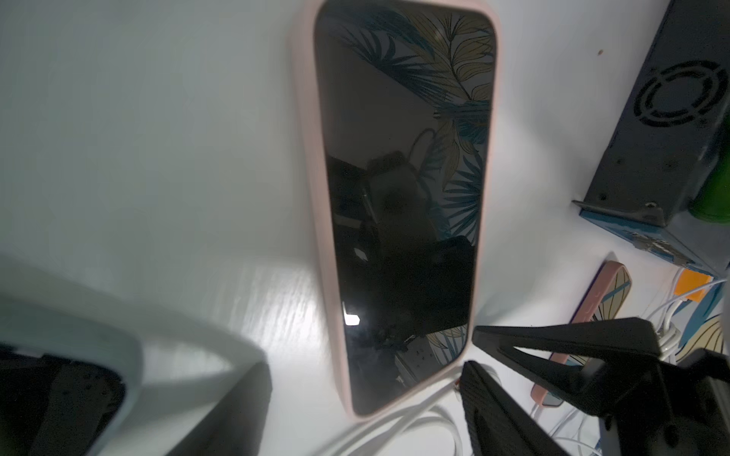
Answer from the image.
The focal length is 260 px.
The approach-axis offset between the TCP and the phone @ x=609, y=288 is 12.8 centimeters.
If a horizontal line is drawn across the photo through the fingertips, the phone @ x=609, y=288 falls above it.
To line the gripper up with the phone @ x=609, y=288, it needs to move 23.2 centimeters to the right.
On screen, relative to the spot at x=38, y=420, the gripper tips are higher.
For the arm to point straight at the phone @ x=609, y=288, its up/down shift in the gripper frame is 7.0 centimeters down.
